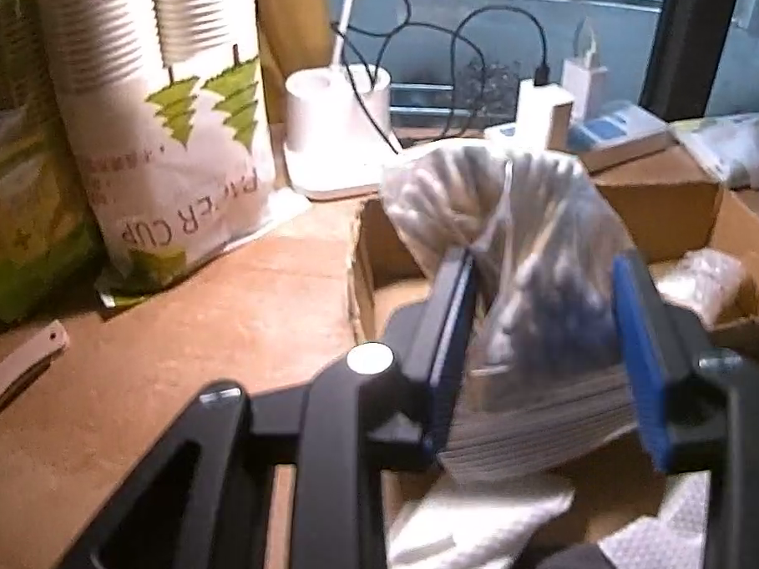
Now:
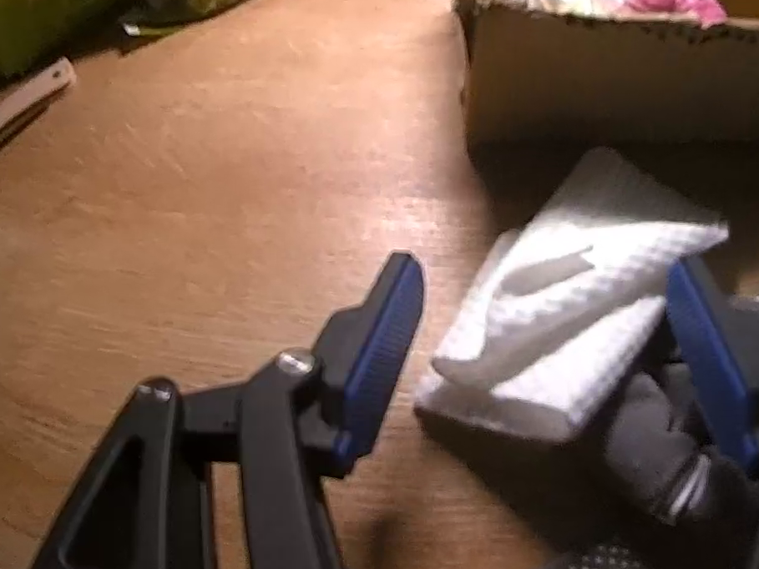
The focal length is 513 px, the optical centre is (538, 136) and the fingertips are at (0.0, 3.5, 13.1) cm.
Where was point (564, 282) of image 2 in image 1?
[435, 556]
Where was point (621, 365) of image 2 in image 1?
out of view
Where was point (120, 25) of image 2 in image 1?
[97, 293]
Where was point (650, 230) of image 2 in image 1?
[500, 515]
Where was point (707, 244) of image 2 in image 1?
[545, 519]
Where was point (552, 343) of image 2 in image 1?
out of view
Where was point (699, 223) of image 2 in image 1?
[543, 501]
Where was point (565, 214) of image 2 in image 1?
[441, 499]
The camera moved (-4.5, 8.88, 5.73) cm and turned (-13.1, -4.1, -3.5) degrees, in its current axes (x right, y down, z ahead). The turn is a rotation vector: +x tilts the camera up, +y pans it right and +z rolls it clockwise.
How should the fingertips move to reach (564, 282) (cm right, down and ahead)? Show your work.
In image 1: (435, 556)
Lens distortion: too large to triangulate
Depth ≈ 12.9 cm
Right of the camera = (x - centre x) · depth / focal length = (564 - 538) · 12.9 / 513 = 0.7 cm
Down from the camera = (y - centre y) · depth / focal length = (282 - 136) · 12.9 / 513 = 3.7 cm
Offset = (right, down, depth) - fingertips = (0.7, 3.7, 12.9) - (0.0, 3.5, 13.1) = (0.7, 0.2, -0.2) cm
Between the fingers? yes
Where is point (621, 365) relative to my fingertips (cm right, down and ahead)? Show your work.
In image 1: out of view, so can't triangulate
Depth ≈ 11.6 cm
Right of the camera ≈ 2.0 cm
Down from the camera ≈ 5.6 cm
Offset = (right, down, depth) - fingertips = (2.0, 5.6, 11.6) - (0.0, 3.5, 13.1) = (2.0, 2.1, -1.5) cm
Between the fingers? maybe
